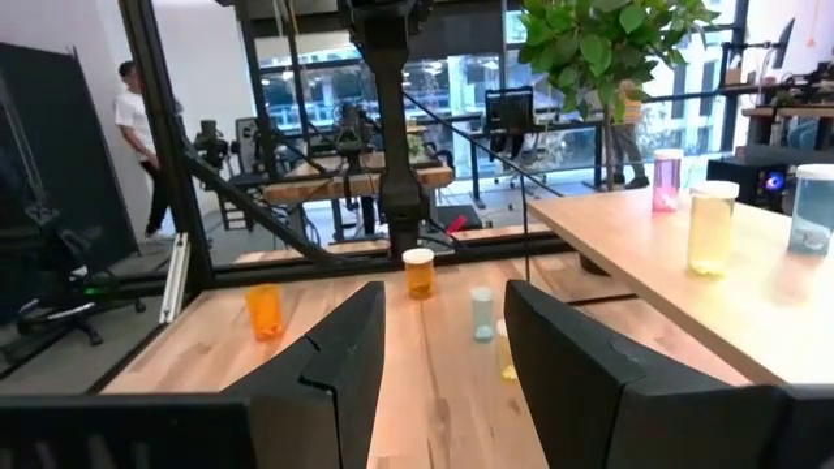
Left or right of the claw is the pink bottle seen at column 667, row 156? That's right.
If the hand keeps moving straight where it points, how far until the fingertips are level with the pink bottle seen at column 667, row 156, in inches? Estimated 12.8 in.
